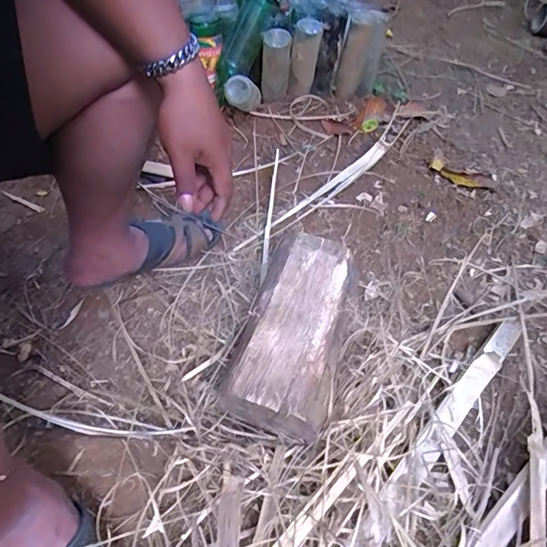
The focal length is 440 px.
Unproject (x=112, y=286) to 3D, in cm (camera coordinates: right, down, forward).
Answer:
(-27.2, 2.2, 74.3)

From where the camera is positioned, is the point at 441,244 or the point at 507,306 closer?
the point at 507,306

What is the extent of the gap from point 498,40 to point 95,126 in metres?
1.490

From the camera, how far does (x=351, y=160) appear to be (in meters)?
0.968

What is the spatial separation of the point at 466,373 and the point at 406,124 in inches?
25.67

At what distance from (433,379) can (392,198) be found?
1.303 ft

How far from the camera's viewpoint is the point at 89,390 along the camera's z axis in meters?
0.626

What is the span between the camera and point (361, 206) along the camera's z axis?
85.5cm

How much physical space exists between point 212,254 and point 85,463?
377mm

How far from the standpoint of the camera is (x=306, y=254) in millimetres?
624

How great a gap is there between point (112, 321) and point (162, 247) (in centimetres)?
14.6

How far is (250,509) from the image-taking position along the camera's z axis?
0.538 metres

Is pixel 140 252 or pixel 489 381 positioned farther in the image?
pixel 140 252

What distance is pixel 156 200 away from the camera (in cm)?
86.4

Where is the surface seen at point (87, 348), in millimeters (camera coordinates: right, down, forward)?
(-283, 114, 672)

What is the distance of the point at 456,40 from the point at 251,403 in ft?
4.778

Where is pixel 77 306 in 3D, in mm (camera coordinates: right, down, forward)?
(-317, 53, 713)

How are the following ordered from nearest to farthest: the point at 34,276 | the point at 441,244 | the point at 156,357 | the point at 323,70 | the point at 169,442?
the point at 169,442
the point at 156,357
the point at 34,276
the point at 441,244
the point at 323,70

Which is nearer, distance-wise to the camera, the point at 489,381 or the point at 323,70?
the point at 489,381

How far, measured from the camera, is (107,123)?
19.67 inches

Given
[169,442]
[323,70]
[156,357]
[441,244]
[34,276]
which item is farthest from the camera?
[323,70]

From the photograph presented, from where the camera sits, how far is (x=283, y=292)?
0.591 meters

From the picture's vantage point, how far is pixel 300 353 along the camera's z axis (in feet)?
1.727
